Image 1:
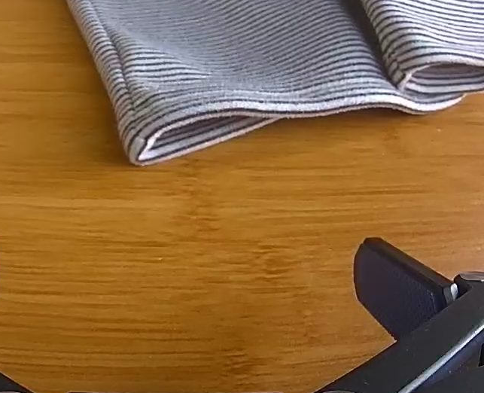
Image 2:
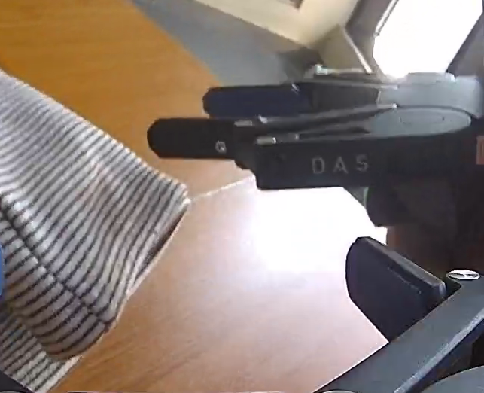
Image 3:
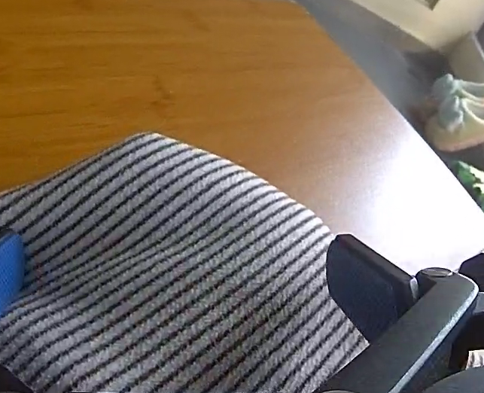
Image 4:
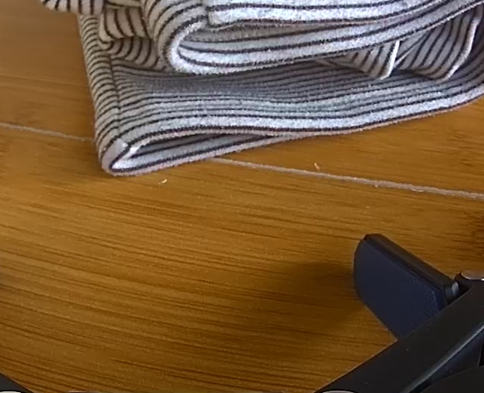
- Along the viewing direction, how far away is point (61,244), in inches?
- 6.5 inches
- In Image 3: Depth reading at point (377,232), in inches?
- 12.5 inches
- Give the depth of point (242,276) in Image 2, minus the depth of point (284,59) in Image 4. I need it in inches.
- 6.7 inches
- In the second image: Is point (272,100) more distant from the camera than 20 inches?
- No
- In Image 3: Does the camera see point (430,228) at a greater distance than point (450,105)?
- No
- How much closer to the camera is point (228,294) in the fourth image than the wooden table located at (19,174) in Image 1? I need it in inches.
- 1.5 inches
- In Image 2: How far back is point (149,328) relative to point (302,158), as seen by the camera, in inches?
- 3.0 inches
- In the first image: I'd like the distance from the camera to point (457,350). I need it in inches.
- 3.1 inches
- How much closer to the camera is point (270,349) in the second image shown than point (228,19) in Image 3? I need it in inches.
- 3.5 inches
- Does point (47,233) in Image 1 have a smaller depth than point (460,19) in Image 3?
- Yes
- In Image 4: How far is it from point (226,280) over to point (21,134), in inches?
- 3.6 inches
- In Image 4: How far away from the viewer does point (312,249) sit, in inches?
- 6.8 inches
